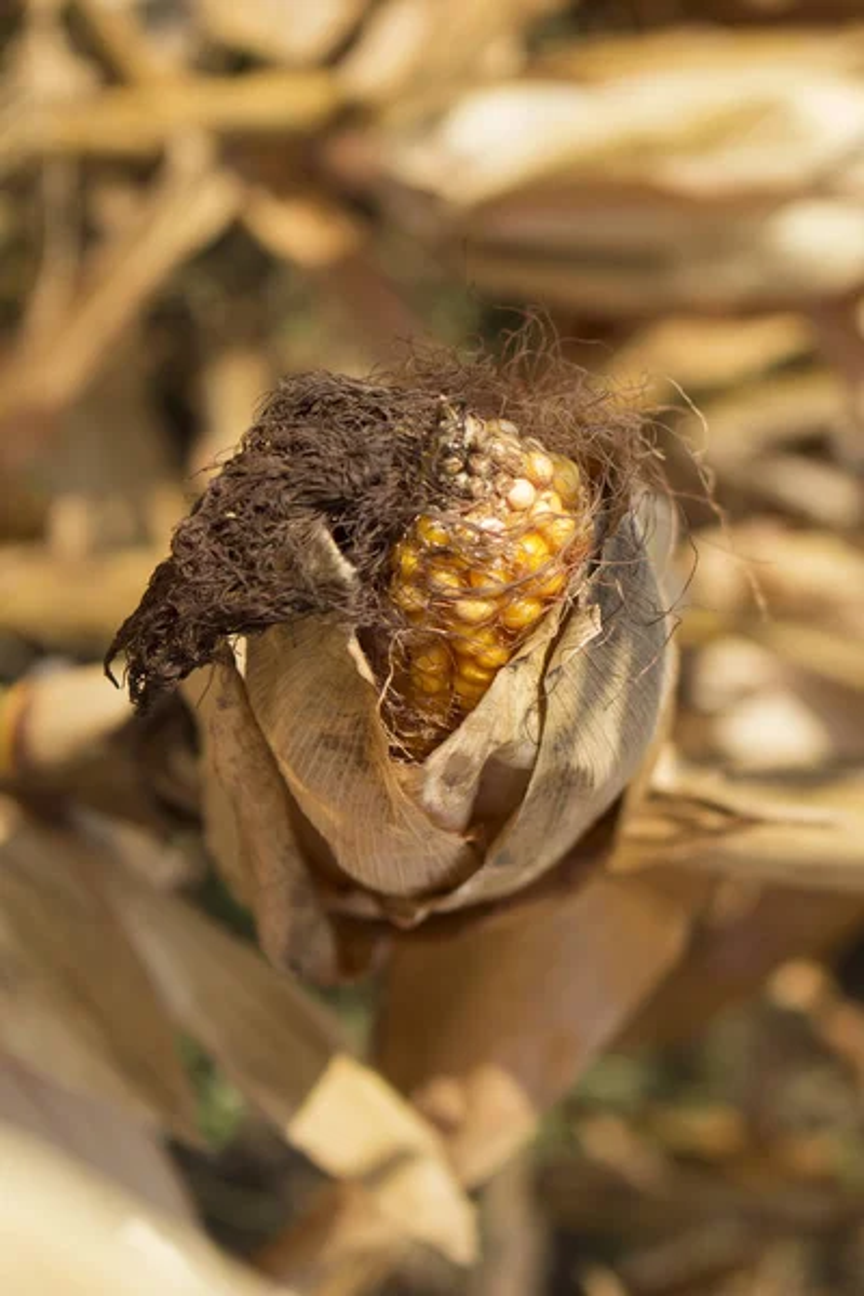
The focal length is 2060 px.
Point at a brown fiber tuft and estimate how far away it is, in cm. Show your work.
Position in the image: (357, 495)
Endpoints: (106, 659), (590, 379)
Size in the image = sqrt((590 - 106)**2 + (659 - 379)**2) = 559 px
Actual size ~ 7.5 cm
Depth = focal length * actual size / size in the image = 2060 * 7.5 / 559 = 27.6 cm
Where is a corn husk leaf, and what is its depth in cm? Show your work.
Position in the image: (294, 1063)
Endpoints: (96, 856), (471, 1253)
Size in the image = sqrt((471 - 96)**2 + (1253 - 856)**2) = 546 px
Actual size ~ 9.6 cm
Depth = focal length * actual size / size in the image = 2060 * 9.6 / 546 = 36.2 cm
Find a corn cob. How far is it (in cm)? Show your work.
Position in the image: (482, 567)
Endpoints: (417, 748), (521, 437)
Size in the image = sqrt((521 - 417)**2 + (748 - 437)**2) = 328 px
Actual size ~ 4.4 cm
Depth = focal length * actual size / size in the image = 2060 * 4.4 / 328 = 27.6 cm
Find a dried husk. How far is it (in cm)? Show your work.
Position in the image: (340, 625)
Endpoints: (301, 968), (521, 333)
Size in the image = sqrt((521 - 301)**2 + (968 - 333)**2) = 672 px
Actual size ~ 9.1 cm
Depth = focal length * actual size / size in the image = 2060 * 9.1 / 672 = 27.9 cm
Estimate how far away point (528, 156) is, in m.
0.47
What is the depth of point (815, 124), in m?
0.47
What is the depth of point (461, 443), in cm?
27.4
